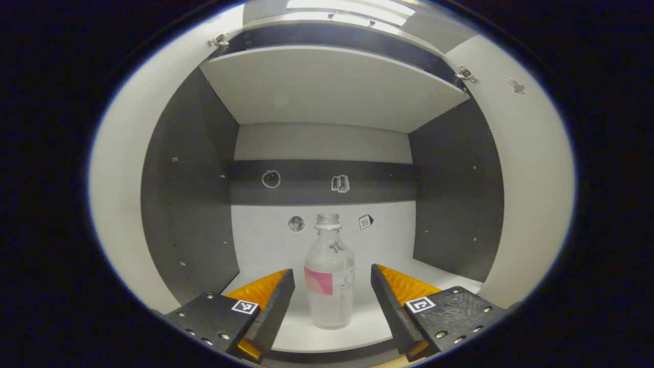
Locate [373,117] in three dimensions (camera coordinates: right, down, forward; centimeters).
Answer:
(12.1, -20.8, 38.4)

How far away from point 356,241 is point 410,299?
1.102 feet

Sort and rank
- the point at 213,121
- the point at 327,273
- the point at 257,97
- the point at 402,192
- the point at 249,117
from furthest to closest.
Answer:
the point at 402,192, the point at 249,117, the point at 257,97, the point at 213,121, the point at 327,273

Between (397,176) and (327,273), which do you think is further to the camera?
(397,176)

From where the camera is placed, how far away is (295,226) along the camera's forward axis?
38.4cm

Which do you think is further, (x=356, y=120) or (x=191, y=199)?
(x=356, y=120)

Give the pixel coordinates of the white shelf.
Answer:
(327,340)

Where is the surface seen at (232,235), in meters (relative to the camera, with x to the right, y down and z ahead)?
(-0.232, 0.136, 0.332)

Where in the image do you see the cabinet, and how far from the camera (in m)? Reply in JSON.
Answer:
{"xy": [193, 214], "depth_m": 0.182}

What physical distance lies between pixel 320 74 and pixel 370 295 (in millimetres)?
510

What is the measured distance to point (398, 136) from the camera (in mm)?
465

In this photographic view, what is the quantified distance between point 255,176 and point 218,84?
0.266m

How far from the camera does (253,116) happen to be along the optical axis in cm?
35.5

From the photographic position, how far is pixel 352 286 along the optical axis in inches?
6.55

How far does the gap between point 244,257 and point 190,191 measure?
10.33 inches

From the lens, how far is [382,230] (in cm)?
42.4

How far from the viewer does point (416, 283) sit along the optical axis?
97 mm

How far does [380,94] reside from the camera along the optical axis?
28.1 cm

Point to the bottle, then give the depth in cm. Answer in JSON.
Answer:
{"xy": [330, 276], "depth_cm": 15.5}

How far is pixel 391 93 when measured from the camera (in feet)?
0.889
